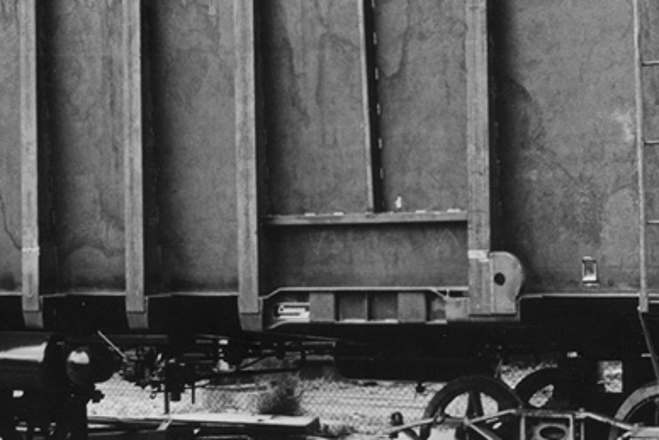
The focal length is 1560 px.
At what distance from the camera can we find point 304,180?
1008 centimetres

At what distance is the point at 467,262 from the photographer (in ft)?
30.8

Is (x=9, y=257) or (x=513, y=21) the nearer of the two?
(x=513, y=21)

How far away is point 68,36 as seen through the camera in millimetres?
11076

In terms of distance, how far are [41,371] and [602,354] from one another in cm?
411

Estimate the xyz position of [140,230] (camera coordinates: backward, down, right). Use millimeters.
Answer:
(-10541, 70, -1283)

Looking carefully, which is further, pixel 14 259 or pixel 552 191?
pixel 14 259

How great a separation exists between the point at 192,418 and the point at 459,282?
24.5 feet

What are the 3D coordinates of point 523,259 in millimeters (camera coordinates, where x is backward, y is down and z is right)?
(-9322, 228, 1148)

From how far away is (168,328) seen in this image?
11066mm

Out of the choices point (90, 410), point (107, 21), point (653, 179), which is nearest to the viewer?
point (653, 179)

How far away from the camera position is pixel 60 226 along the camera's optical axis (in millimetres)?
11174

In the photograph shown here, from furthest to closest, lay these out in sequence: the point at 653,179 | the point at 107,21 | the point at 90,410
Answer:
the point at 90,410, the point at 107,21, the point at 653,179

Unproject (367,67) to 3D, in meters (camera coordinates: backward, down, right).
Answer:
(-9.74, -0.96, 0.24)

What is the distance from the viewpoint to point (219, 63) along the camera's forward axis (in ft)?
34.2

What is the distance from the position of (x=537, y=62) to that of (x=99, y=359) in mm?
4171

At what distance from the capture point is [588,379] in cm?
982

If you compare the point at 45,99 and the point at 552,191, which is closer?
the point at 552,191

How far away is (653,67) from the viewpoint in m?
8.94

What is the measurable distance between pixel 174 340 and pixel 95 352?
66 centimetres

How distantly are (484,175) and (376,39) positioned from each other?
1199mm

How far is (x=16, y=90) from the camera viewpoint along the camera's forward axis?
11.3m

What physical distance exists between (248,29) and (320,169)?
1.02m
